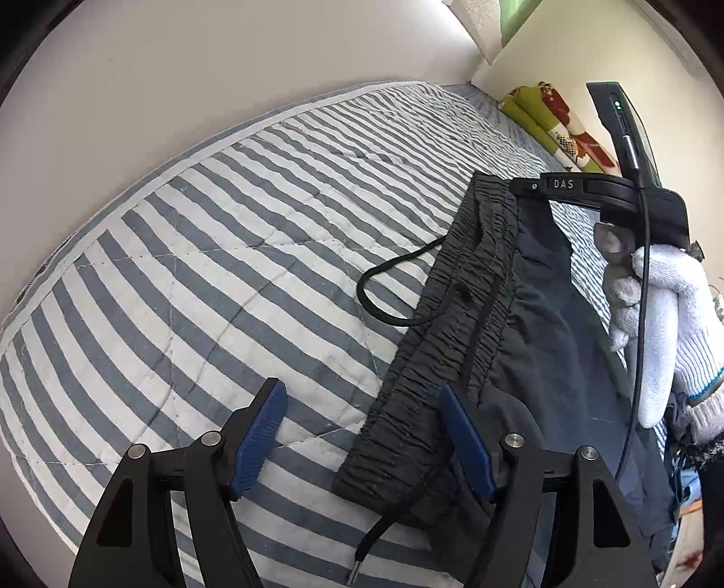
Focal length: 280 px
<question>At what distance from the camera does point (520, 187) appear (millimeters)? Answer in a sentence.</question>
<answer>The depth of point (520, 187) is 206 millimeters.</answer>
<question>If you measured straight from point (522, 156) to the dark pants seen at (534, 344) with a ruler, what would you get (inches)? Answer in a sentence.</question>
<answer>Taking depth into account, point (522, 156) and the dark pants seen at (534, 344) are 22.6 inches apart.</answer>
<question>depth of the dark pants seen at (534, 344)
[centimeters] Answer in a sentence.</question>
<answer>From the viewpoint of this photo, the dark pants seen at (534, 344) is 16.4 centimeters away.</answer>
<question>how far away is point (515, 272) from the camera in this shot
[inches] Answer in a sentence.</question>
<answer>The distance from the camera to point (515, 272) is 7.3 inches.</answer>
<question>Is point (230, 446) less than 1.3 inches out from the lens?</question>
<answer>No</answer>
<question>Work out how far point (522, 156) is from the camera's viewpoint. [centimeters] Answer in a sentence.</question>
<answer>Measured from the camera, point (522, 156) is 51.0 centimeters away.</answer>
